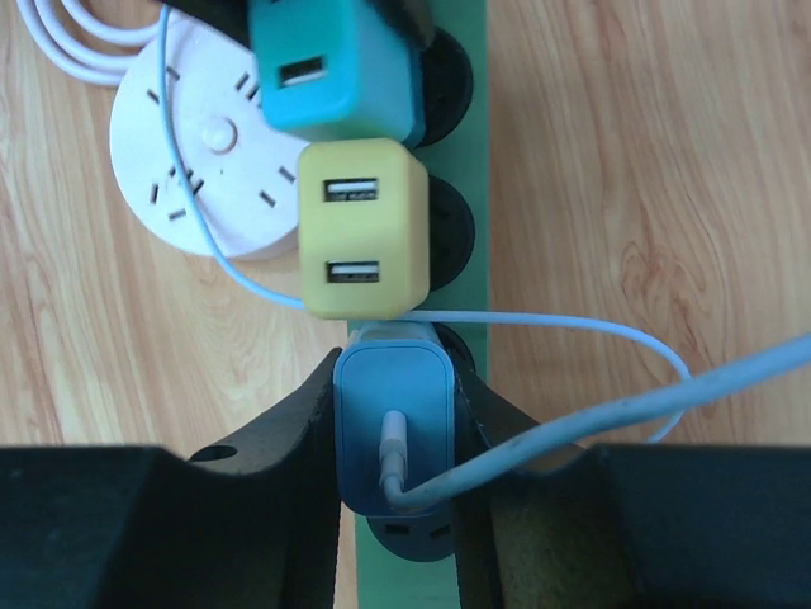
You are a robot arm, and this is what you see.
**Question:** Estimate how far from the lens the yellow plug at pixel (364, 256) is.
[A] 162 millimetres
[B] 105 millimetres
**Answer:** [B] 105 millimetres

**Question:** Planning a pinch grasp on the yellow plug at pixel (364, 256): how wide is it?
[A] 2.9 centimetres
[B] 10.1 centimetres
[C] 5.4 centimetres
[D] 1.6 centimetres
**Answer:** [A] 2.9 centimetres

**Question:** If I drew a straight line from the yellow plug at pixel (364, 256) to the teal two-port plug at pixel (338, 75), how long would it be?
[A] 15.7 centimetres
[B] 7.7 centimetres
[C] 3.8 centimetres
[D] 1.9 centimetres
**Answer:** [C] 3.8 centimetres

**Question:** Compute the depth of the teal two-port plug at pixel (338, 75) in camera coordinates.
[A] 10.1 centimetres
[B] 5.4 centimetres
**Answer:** [A] 10.1 centimetres

